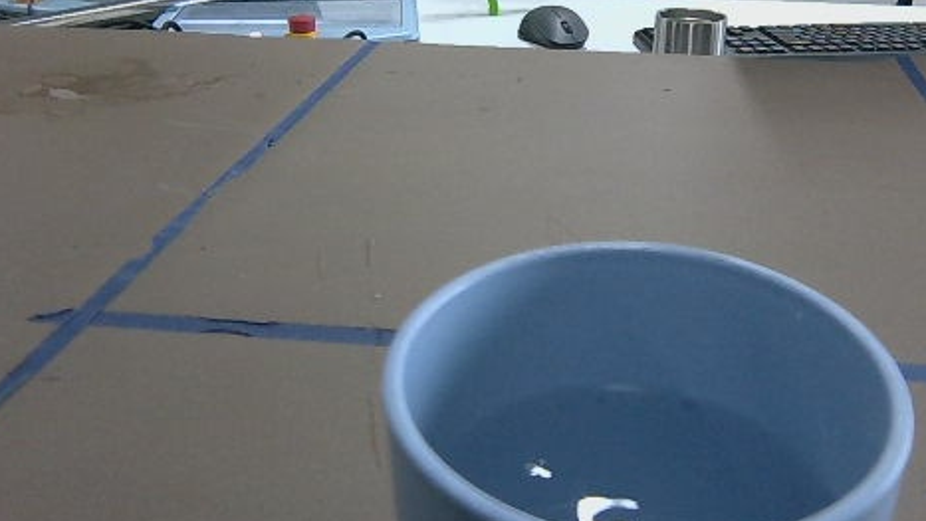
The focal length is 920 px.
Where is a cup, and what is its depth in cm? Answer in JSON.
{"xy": [649, 432], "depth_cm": 18.1}
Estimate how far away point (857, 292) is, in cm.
37.4
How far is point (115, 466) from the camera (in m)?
0.27
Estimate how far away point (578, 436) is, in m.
0.18
